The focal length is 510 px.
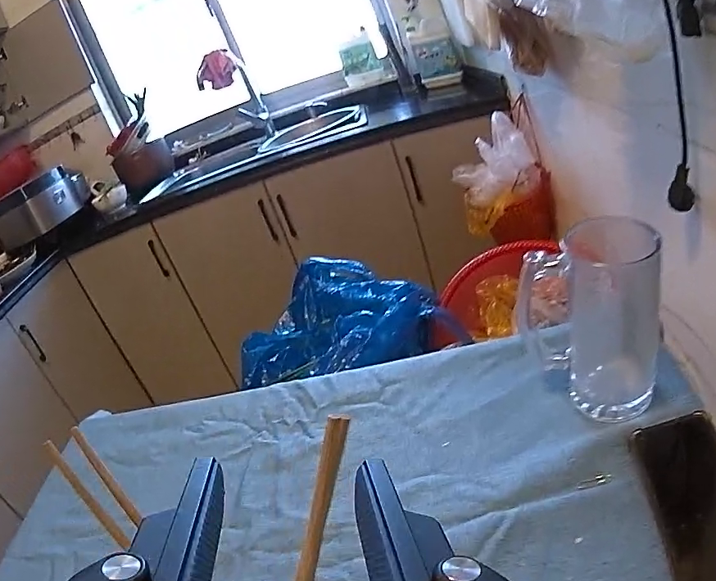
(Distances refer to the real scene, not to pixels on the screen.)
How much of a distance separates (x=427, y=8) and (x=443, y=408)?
1453 mm

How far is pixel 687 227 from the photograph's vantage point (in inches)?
20.72

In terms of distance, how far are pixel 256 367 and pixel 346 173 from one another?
698 millimetres

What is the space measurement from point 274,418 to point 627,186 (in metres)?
0.61

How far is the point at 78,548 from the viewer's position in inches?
15.47

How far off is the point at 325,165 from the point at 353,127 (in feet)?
0.46

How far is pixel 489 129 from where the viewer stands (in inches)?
50.28

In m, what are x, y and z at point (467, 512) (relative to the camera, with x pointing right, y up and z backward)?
(0.086, -0.163, -0.346)

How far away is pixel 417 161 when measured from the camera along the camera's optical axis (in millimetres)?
1318

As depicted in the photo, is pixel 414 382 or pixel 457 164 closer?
pixel 414 382

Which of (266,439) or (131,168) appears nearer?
(266,439)

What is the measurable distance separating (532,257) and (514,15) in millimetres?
619

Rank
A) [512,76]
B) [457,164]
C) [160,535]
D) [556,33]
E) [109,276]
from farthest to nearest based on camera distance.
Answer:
[109,276], [457,164], [512,76], [556,33], [160,535]

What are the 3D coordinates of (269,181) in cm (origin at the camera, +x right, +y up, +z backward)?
(-23.8, 30.3, -134.8)

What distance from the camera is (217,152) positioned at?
5.842 feet

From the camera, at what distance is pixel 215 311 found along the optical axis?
1.54m

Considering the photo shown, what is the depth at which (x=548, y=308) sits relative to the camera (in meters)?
0.42

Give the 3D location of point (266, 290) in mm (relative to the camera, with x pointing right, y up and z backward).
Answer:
(-274, 2, -1501)

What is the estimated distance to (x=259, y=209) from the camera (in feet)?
4.54

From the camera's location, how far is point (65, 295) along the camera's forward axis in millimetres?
1407

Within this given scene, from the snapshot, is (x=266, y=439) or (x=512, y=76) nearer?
(x=266, y=439)

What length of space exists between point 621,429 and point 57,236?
1677 millimetres

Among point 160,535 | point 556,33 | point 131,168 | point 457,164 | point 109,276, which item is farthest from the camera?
point 131,168
